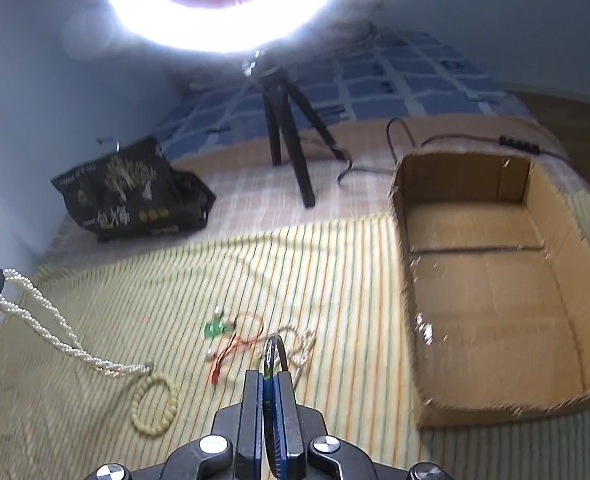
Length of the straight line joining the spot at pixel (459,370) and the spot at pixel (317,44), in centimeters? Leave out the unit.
107.7
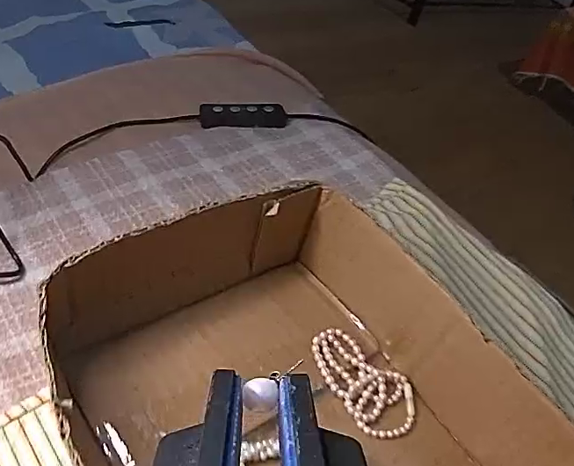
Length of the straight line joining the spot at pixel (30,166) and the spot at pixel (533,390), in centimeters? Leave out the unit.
33.7
